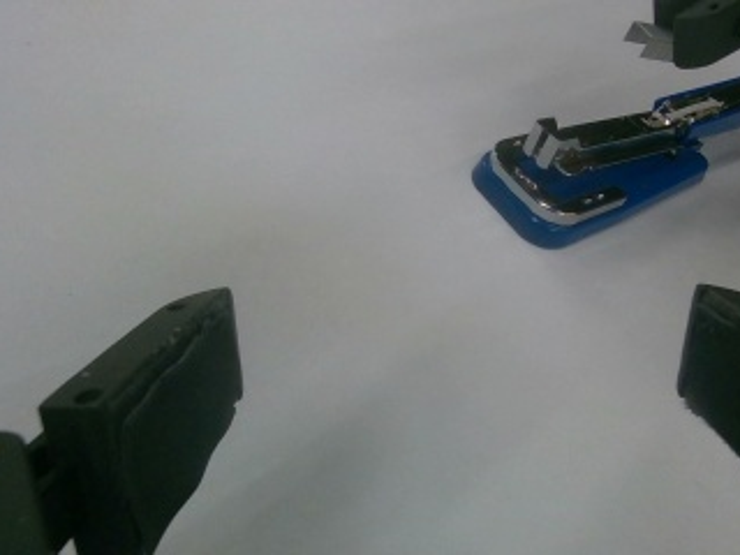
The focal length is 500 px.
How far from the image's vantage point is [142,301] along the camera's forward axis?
168 mm

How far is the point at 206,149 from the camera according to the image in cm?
21.9

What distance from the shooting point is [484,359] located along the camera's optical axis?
0.17 metres

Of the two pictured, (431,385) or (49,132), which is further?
(49,132)

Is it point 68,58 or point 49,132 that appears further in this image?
point 68,58

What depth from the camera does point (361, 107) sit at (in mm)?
255

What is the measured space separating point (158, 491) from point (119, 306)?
0.357ft

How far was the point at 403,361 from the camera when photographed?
16.7cm

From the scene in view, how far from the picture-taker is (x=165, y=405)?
0.07 meters

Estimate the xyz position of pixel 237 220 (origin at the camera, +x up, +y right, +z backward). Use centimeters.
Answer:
(2.2, -5.0, -19.6)

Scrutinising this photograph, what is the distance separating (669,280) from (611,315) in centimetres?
4.1

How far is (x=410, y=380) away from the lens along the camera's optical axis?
163 mm

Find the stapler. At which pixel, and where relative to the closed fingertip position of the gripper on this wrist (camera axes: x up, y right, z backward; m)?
[611, 158], offset (0.061, 0.090, -0.104)

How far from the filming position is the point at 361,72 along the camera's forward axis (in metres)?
0.28

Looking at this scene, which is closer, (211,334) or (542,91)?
(211,334)

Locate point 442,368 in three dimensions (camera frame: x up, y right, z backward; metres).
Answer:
(-0.031, 0.025, -0.167)

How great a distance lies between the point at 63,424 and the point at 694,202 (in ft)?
0.93

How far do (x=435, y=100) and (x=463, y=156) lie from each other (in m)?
0.05
